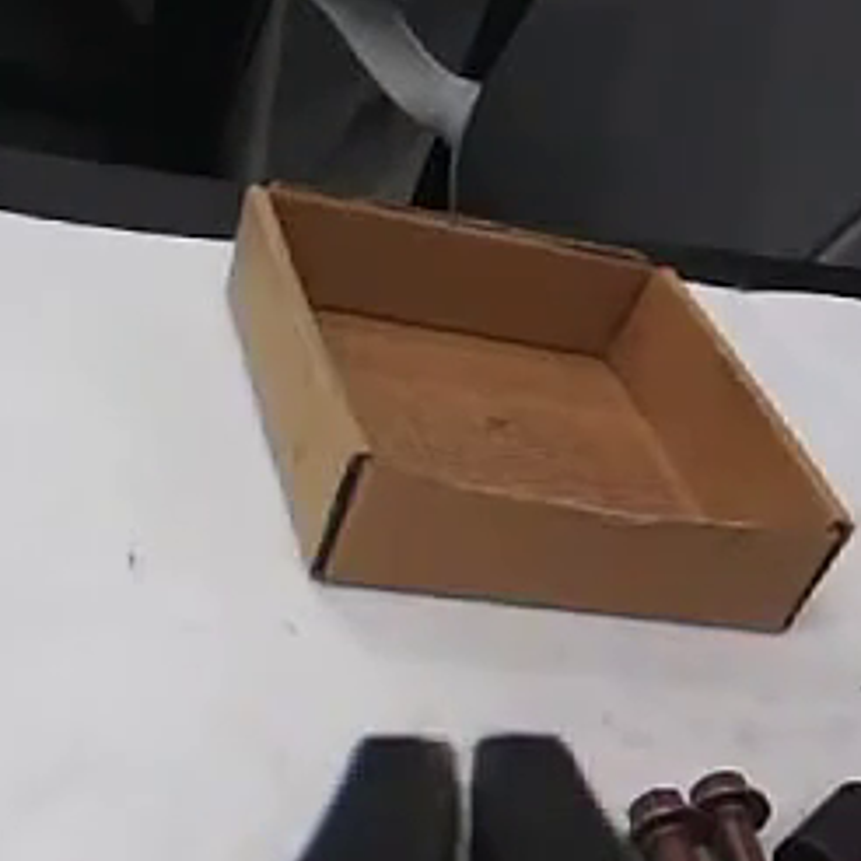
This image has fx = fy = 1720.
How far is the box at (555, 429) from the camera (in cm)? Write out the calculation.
Physical size ≈ 16.8 cm
Edges: (252, 375), (824, 477)
Size in the image = √((824 − 252)² + (477 − 375)²) = 581 px
Distance from the camera = focal length × physical size / size in the image = 1720 × 16.8 / 581 = 49.7 cm
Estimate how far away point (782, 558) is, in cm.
46.8
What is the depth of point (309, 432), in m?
0.451
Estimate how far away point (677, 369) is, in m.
0.571
